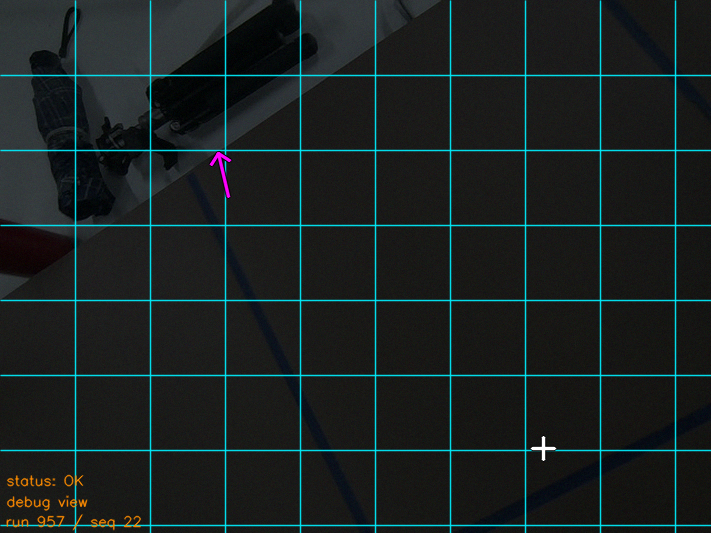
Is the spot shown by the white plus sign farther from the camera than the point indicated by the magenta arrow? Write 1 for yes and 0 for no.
0

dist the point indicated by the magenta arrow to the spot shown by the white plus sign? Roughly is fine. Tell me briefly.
Approximately 39cm.

